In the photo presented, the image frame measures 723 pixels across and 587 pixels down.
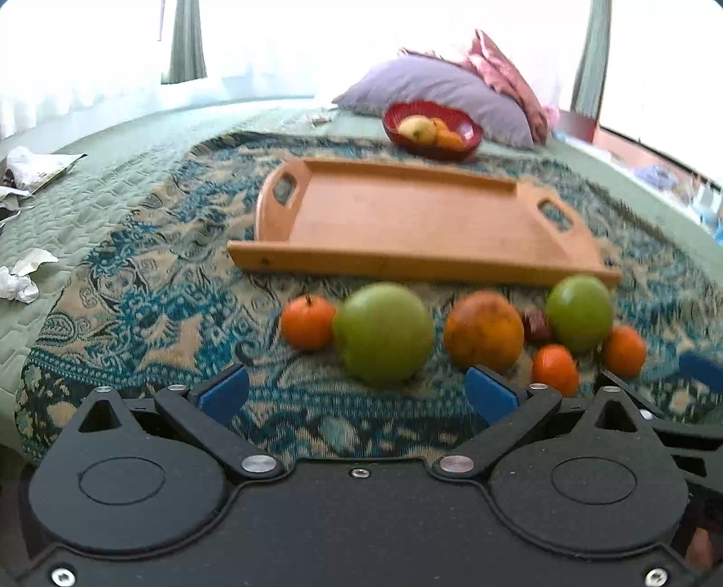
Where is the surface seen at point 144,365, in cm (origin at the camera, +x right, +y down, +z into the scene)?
(-13.3, 5.1, 17.4)

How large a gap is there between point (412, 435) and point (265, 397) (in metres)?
0.082

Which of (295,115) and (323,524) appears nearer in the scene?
(323,524)

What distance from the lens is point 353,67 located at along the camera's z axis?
1463 millimetres

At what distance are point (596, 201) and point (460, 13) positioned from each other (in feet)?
4.623

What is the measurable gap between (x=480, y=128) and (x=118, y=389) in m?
0.753

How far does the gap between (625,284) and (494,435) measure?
34.5cm

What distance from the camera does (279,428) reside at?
159mm

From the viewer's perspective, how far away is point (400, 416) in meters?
0.170

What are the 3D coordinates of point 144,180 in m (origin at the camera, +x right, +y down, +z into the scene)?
(-0.362, -0.175, 0.465)

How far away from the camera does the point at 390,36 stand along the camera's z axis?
1352 mm

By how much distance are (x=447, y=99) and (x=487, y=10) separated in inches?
37.73

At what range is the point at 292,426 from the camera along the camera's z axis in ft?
0.526

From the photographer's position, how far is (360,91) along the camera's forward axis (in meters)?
1.003

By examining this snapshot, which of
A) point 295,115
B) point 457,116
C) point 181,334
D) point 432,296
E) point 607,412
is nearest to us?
point 607,412

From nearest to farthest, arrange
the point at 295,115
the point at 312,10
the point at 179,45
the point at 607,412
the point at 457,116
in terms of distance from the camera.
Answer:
the point at 607,412 → the point at 457,116 → the point at 295,115 → the point at 179,45 → the point at 312,10

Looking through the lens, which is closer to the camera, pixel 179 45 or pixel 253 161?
pixel 253 161

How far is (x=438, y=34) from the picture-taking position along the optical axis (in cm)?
131.9

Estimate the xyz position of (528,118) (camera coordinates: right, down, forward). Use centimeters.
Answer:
(58.5, -57.3, 95.4)

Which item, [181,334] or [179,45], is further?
[179,45]

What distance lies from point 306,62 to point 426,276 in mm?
1665

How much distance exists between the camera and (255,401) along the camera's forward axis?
0.171 meters

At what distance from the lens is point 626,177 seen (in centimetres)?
85.4
